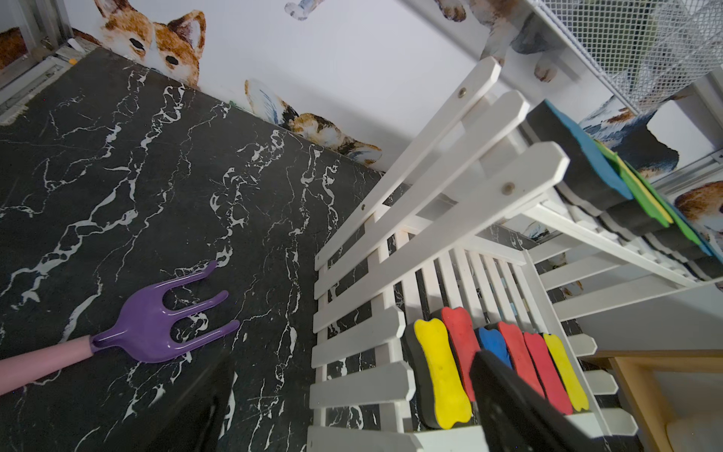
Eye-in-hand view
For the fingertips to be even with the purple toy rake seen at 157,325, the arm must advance 11cm.
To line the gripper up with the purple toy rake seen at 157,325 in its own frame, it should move 19cm left and 10cm down.
